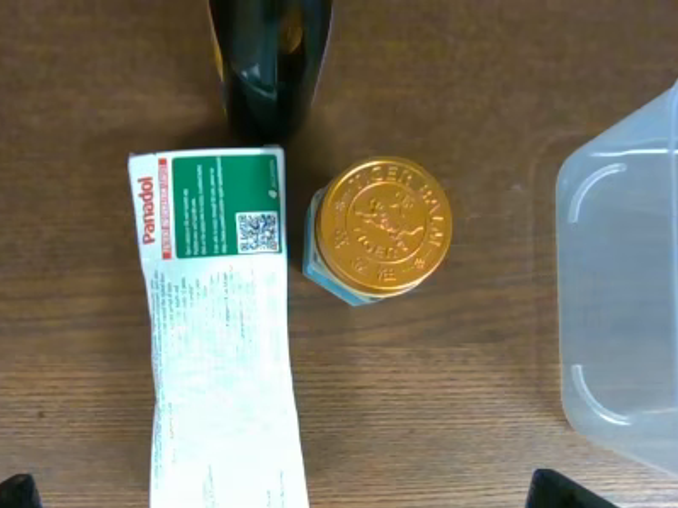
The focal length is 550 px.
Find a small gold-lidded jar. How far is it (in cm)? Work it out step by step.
Location: (379, 223)
Edge pixels: (334, 181), (417, 284)
Span in the image = √((417 - 334)² + (284 - 181)²) = 132 px
Physical span ≈ 3.8 cm
Depth = focal length · physical span / span in the image = 550 · 3.8 / 132 = 15.8 cm
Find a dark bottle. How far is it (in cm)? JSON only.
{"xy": [271, 33], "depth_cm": 14.0}
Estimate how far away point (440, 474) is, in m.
0.21
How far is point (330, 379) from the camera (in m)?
0.21
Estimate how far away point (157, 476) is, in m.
0.17
